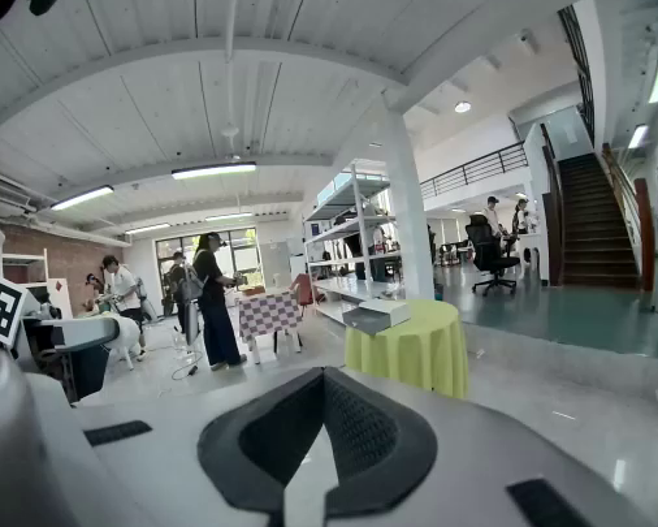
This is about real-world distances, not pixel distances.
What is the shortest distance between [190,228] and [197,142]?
3.474m

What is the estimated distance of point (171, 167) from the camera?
2.292m

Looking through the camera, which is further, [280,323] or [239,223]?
[239,223]

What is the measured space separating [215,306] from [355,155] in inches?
109.79

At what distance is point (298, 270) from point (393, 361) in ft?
16.821

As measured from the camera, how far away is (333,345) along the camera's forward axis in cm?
235.7

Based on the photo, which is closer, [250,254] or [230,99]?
[230,99]

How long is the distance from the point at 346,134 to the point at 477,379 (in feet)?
11.028

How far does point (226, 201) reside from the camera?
4.299 metres

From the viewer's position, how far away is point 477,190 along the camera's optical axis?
5.522m

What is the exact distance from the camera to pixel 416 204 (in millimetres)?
1955

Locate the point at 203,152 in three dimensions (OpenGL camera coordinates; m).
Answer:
(-1.819, 1.626, -2.372)

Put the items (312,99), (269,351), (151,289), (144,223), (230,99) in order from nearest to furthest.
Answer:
1. (230,99)
2. (312,99)
3. (269,351)
4. (144,223)
5. (151,289)

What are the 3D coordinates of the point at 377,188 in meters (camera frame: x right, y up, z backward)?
(0.621, 0.962, -2.393)

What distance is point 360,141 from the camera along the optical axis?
250.6cm

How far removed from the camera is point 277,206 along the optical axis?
518.3cm

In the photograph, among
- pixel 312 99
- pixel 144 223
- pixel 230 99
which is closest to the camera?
pixel 230 99

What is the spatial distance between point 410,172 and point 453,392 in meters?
2.015

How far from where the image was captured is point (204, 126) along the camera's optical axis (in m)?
1.875

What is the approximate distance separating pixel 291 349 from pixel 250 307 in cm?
80.7

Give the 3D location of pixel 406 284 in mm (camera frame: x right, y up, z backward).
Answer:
(853, -227, -2086)

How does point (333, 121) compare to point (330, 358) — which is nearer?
point (330, 358)

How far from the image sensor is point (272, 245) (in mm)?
5423
